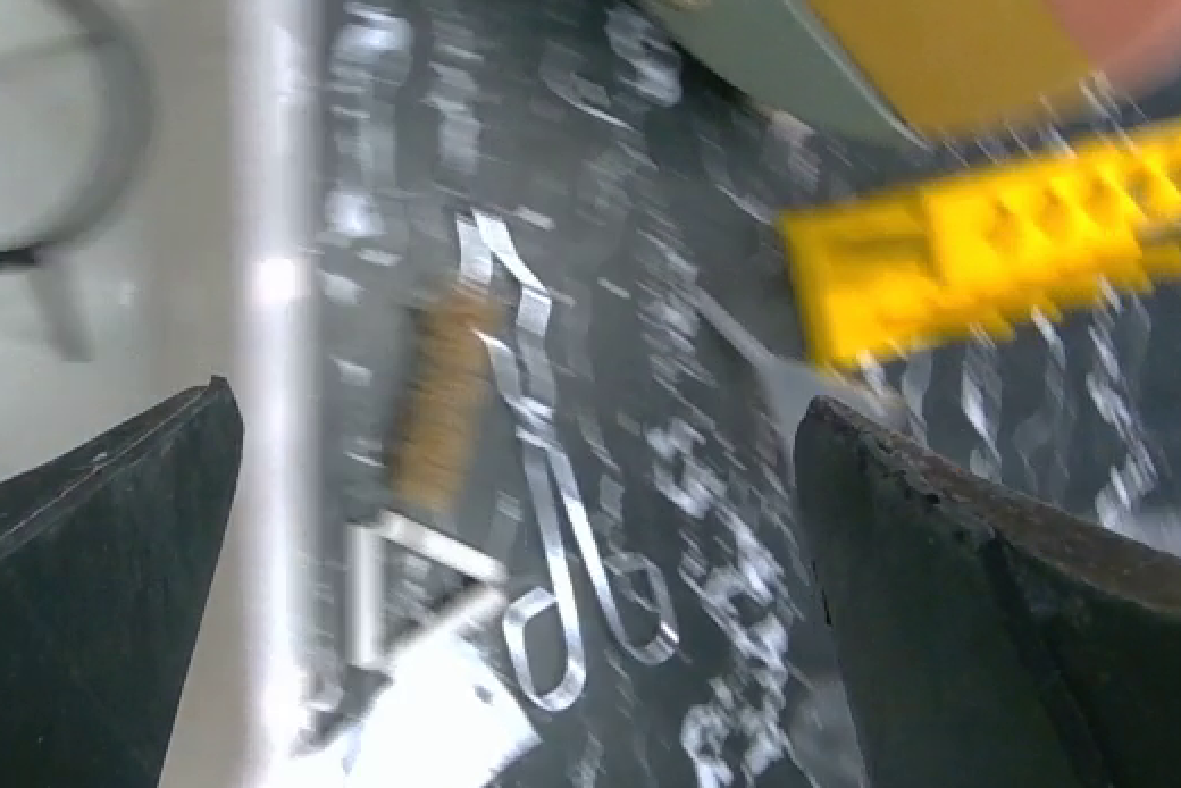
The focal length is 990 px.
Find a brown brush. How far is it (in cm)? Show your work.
Position in the image: (466, 314)
Edges: (422, 510), (469, 281)
Apparent span = sqrt((469 - 422)**2 + (510 - 281)**2) = 234 px
Actual span ~ 9.4 cm
Depth = focal length * actual span / apparent span = 990 * 9.4 / 234 = 39.8 cm
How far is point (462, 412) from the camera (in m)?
0.402
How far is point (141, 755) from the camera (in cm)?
11.4
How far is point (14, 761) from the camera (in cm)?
8.6
